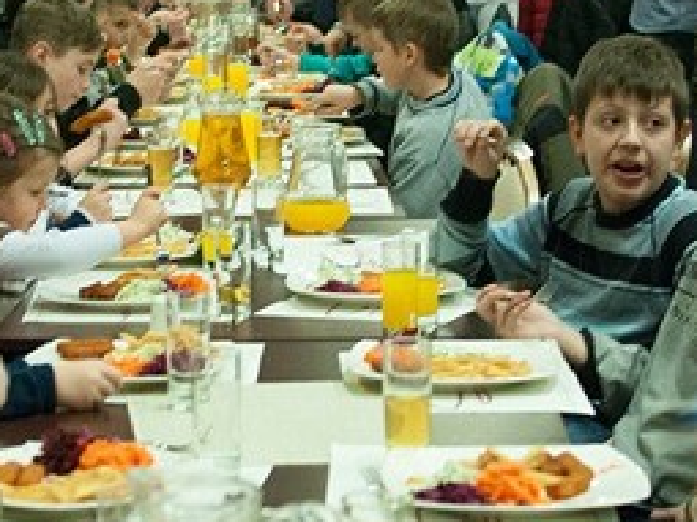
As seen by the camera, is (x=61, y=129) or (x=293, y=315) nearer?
(x=293, y=315)

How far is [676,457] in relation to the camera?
119 inches

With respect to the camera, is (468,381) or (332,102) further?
(332,102)

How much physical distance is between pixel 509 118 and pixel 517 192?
1347mm

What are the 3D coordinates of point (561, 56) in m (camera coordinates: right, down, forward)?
(0.74, -0.71, 7.95)

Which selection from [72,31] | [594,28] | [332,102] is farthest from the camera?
[594,28]

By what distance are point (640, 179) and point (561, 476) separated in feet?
4.04

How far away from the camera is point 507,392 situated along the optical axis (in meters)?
3.14

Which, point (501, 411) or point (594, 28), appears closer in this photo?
point (501, 411)

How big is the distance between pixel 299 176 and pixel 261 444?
162 centimetres

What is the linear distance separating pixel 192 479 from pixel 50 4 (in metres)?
3.59

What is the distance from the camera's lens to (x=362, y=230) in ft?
15.0

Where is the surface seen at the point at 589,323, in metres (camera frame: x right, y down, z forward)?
(0.39, 0.10, 3.75)

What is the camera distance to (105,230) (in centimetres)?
399

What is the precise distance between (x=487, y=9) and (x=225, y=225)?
6.24 m

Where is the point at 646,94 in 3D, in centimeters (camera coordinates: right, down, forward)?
(48, -27, 370)

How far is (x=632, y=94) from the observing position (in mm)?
3703

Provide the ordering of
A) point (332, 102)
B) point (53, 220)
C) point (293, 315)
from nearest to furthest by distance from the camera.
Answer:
point (293, 315) < point (53, 220) < point (332, 102)

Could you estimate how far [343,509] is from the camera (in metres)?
1.95

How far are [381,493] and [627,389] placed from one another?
4.60 ft

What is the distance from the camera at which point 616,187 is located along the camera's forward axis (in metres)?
3.71

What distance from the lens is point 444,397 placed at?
3085 mm

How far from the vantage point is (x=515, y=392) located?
3136mm
